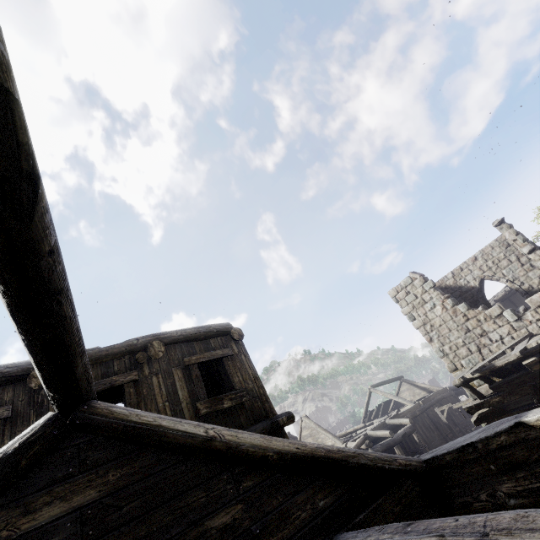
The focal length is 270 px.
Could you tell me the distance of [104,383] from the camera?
18.6ft

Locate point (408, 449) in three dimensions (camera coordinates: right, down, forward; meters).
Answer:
(11.16, 14.42, 21.72)

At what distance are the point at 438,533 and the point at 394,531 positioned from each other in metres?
0.54

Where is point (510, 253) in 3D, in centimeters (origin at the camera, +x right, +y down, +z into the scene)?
(1396, -96, 1570)

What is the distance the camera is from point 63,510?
8.54ft

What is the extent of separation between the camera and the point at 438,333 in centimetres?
1348

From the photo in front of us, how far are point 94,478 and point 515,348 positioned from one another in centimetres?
1344

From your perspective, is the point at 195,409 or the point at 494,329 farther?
the point at 494,329

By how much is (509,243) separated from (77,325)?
67.8 feet

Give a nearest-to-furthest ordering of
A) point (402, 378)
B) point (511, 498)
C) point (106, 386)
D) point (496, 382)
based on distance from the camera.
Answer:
point (511, 498), point (106, 386), point (496, 382), point (402, 378)

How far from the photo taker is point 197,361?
680 centimetres

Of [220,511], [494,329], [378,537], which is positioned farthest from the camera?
[494,329]

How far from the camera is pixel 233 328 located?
798cm

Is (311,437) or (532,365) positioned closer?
(532,365)

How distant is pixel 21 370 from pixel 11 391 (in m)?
0.38

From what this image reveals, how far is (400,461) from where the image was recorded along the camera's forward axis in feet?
13.1

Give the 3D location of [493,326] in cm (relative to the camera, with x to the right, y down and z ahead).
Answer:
(981, 247, 1187)

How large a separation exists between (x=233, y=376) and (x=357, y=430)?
27528mm

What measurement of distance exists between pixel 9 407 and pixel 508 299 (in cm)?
3639

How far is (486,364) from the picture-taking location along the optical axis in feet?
34.0

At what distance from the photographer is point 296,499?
3348 mm

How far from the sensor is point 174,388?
624 centimetres
